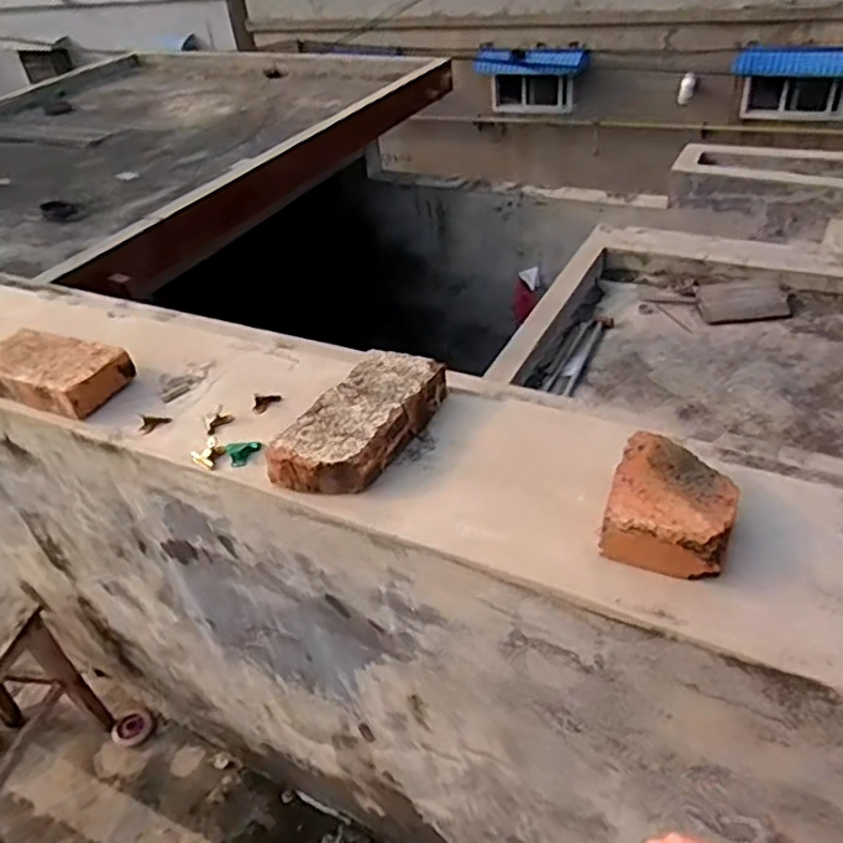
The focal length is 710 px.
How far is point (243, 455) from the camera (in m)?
0.85
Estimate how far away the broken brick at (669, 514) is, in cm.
68.6
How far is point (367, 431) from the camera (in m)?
0.82
